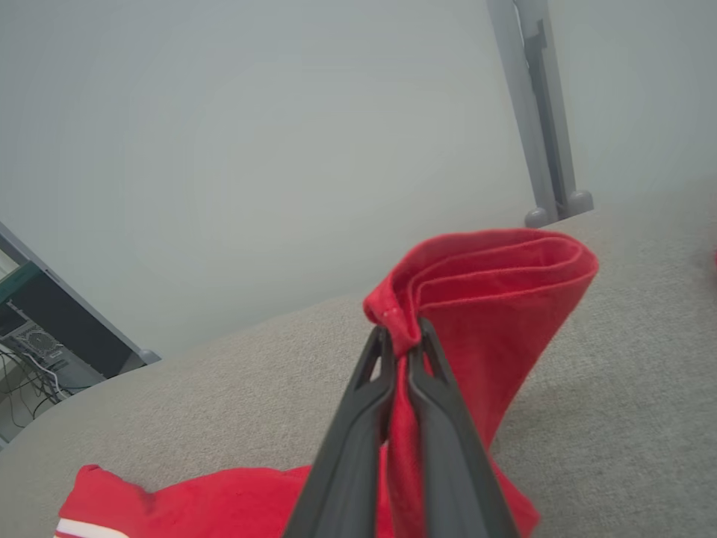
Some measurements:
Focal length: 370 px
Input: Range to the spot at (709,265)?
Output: 21.4 cm.
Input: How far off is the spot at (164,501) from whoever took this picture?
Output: 24.8 cm.
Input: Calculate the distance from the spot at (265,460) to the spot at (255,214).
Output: 49.9 cm.
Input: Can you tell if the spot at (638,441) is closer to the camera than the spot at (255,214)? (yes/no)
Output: Yes.
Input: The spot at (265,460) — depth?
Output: 26.4 cm.
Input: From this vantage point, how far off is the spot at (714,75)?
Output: 46.6 cm.
